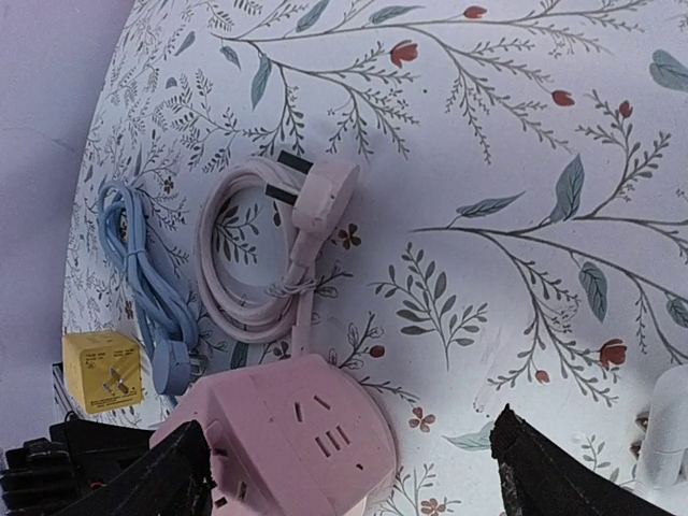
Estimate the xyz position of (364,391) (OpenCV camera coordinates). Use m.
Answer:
(0.009, 0.065, 0.167)

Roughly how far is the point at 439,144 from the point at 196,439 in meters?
0.146

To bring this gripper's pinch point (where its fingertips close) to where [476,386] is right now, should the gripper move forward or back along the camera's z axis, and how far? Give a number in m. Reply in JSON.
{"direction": "forward", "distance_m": 0.048}

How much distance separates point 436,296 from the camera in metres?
0.153

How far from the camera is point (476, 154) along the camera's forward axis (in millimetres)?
145

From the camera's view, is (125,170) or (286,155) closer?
(286,155)

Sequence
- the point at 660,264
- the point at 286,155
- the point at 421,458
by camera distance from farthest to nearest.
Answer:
the point at 286,155 > the point at 421,458 > the point at 660,264

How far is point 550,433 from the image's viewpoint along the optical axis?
0.404 ft

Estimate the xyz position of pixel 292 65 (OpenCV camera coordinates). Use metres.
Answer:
(-0.032, -0.115, 0.200)

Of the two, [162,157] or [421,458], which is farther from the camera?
[162,157]

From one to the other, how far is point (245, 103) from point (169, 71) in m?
0.134

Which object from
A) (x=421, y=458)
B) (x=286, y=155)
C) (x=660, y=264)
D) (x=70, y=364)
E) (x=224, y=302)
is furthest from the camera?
(x=70, y=364)

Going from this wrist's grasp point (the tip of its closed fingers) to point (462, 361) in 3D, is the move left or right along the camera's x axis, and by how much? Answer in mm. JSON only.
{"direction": "right", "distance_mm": 48}

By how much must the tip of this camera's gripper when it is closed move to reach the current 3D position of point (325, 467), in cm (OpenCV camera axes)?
(-0.8, 1.9, 1.7)

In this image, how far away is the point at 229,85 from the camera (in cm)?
23.1

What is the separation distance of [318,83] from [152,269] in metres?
0.179

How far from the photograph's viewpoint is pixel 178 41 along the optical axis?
278 millimetres

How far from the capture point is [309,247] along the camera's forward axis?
0.531ft

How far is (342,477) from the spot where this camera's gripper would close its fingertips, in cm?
3.1

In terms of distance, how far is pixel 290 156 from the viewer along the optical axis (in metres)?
0.182

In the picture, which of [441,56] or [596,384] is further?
[441,56]

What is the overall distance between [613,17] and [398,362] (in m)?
0.189

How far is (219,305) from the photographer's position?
0.221 meters

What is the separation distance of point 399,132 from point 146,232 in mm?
230

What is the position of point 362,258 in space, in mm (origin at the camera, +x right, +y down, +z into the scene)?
(8, 1, 172)

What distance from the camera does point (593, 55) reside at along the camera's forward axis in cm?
11.5

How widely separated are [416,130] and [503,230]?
6.0 centimetres
